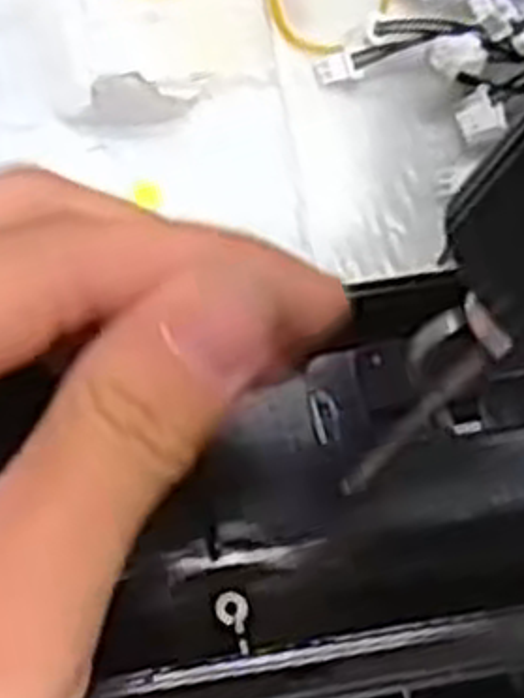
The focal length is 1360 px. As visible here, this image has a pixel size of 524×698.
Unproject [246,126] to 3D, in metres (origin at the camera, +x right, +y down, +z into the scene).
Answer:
(-0.003, -0.050, 0.301)

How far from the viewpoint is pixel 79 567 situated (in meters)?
0.180

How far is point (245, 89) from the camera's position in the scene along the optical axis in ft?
0.991

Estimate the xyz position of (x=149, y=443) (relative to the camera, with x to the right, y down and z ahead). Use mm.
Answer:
(-15, 12, 182)

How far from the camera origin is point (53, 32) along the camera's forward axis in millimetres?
299

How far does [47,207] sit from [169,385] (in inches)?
1.26

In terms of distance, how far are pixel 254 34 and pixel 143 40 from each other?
0.025m

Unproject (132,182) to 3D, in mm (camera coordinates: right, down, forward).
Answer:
(-28, -36, 294)

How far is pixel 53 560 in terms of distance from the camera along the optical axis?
17.8 cm

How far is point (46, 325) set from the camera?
7.06 inches

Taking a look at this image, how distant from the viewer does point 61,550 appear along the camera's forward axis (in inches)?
7.02

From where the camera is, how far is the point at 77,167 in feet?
0.962

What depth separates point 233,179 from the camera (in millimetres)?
297

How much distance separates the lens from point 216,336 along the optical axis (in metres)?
0.182
